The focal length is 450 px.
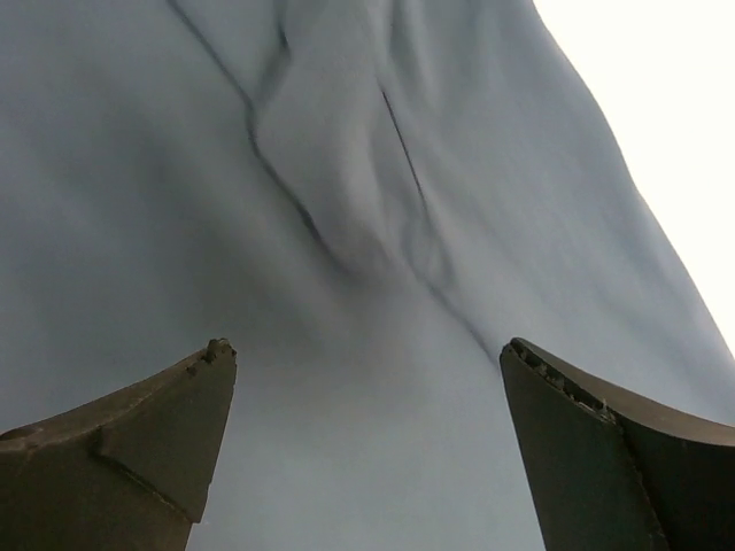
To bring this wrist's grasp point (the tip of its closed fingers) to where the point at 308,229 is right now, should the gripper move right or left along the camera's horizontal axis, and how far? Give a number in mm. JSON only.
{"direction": "left", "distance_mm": 25}

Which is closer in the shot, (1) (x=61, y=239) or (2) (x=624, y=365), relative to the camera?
(1) (x=61, y=239)

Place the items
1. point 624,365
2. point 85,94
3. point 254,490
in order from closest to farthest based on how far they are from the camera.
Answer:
point 85,94 → point 254,490 → point 624,365

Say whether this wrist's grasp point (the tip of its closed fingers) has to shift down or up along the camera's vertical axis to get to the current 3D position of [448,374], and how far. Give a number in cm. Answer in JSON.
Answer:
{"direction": "down", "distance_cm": 2.5}

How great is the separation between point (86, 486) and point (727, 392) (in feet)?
1.130

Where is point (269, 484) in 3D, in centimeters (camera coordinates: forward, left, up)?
(20.6, 4.6, -9.6)

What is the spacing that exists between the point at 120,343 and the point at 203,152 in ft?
0.283

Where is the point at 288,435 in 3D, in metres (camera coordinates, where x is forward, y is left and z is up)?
(0.206, 0.037, -0.072)

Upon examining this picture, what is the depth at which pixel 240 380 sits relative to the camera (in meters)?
0.197

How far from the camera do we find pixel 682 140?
25.0 centimetres

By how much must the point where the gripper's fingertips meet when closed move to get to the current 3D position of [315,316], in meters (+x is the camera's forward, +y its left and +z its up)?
(0.055, 0.022, 0.007)

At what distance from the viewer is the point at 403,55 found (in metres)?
0.203

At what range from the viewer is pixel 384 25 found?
0.200 m

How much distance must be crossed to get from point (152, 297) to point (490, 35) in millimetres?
199

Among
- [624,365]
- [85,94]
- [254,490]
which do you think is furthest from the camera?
[624,365]

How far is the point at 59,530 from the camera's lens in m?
0.064

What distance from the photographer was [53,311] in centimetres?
17.5

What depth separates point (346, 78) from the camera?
0.197m

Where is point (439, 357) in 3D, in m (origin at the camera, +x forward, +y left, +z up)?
(0.222, -0.035, -0.039)

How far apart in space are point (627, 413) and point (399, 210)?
5.64 inches

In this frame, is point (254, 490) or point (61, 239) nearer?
point (61, 239)

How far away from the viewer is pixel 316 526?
21.4 centimetres

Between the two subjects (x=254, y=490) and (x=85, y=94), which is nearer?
(x=85, y=94)

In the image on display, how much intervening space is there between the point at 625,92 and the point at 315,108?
171 millimetres

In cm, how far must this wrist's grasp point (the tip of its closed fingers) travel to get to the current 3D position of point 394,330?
6.7

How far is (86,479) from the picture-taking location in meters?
0.069
